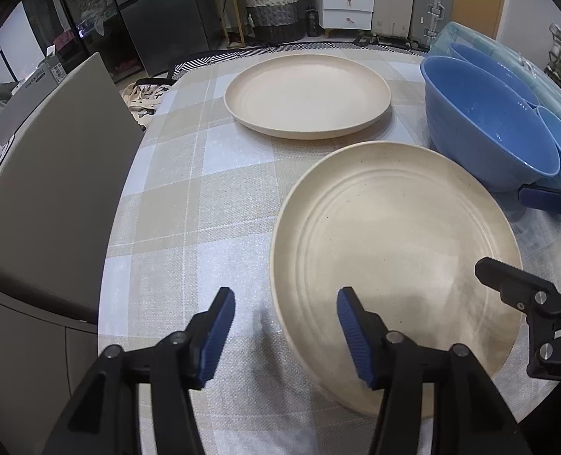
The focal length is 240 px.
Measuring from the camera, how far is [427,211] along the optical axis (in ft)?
0.543

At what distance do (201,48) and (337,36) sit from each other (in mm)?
920

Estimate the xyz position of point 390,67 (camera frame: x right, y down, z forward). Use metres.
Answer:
(0.182, -0.269, 0.294)

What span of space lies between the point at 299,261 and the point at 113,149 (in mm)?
435

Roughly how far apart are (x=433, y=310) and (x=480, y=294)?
5.0cm

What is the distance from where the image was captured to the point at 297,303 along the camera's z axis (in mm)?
133

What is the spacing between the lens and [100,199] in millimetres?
316

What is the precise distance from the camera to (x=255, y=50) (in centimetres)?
116.1

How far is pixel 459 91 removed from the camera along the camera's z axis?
0.565 feet

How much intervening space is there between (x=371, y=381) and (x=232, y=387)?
112mm

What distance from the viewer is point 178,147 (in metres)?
0.242

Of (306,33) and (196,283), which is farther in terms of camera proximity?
(306,33)

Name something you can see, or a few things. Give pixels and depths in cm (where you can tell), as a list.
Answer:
- woven basket (272,7)
- cream ridged plate (395,252): 15.6 cm
- large blue bowl (486,118)

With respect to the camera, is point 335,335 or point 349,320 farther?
point 335,335

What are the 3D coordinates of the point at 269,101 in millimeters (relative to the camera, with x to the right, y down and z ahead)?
(-14, -156, 261)

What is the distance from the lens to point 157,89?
0.846 m

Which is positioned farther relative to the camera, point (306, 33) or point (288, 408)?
point (306, 33)

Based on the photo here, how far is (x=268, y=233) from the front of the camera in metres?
0.180
